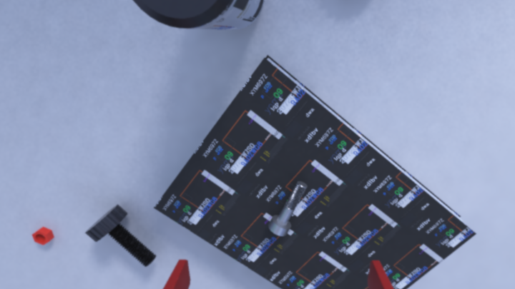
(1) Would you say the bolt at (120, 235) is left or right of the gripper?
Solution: Left.
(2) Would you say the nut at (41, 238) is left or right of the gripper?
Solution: Left.
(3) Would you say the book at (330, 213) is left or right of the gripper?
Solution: Right.
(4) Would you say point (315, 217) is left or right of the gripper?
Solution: Right.
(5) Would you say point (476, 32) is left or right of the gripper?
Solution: Right.
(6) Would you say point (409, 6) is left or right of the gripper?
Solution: Right.
